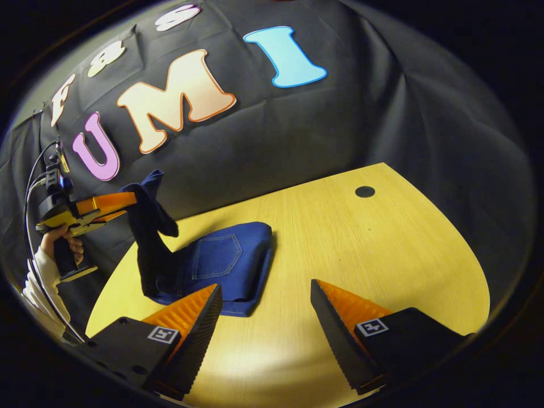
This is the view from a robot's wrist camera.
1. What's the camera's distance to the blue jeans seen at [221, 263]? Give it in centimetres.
The blue jeans seen at [221, 263] sits about 35.1 centimetres away.
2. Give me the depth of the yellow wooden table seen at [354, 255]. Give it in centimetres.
Depth: 31.3 centimetres.
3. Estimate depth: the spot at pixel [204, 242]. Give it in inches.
It's roughly 16.5 inches from the lens.
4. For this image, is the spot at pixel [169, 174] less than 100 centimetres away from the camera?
yes
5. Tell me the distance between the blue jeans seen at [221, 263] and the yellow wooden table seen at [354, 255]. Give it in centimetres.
About 27.1 centimetres apart.
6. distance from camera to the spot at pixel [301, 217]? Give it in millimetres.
I'd estimate 472 millimetres.
